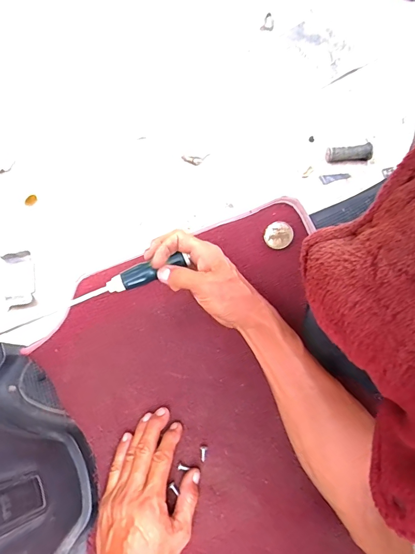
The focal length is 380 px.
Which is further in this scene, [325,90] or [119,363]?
[325,90]

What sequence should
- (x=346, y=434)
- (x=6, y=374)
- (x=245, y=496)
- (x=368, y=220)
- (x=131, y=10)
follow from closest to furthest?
(x=368, y=220) → (x=346, y=434) → (x=245, y=496) → (x=6, y=374) → (x=131, y=10)

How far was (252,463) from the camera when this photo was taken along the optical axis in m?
0.456

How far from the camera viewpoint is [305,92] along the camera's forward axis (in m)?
1.067

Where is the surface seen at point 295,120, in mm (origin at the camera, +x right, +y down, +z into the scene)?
(237, -423, 1026)

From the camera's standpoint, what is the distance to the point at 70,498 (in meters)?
0.423

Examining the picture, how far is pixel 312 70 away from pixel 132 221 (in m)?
0.658

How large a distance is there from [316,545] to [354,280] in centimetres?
37.8

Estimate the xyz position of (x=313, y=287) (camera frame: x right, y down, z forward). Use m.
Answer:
(0.063, 0.006, 0.226)

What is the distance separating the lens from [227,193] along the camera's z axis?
931mm

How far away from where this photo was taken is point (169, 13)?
1.173 metres

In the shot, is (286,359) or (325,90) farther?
(325,90)

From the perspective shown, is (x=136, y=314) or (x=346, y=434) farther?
(x=136, y=314)

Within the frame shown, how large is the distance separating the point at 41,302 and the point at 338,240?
0.752 meters

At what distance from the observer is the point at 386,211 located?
200 mm

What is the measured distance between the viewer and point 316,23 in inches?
41.75

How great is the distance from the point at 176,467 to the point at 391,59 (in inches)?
36.78

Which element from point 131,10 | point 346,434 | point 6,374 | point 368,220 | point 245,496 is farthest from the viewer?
point 131,10

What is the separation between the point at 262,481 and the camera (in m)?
0.450

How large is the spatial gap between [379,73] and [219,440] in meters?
0.890

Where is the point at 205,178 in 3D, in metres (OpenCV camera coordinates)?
(-0.006, -0.246, 0.946)

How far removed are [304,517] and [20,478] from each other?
0.310m

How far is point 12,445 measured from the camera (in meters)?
0.392
